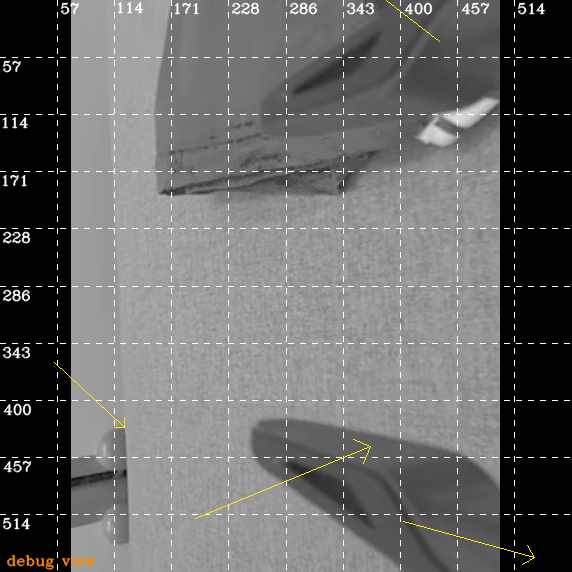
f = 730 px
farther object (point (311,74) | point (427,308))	point (427,308)
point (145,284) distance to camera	38.0 cm
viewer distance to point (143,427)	38.6 cm
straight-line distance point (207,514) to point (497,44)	28.8 cm
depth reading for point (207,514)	32.6 cm
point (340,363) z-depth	25.5 cm
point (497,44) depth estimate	7.5 cm
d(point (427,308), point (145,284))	19.5 cm
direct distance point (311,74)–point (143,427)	32.2 cm
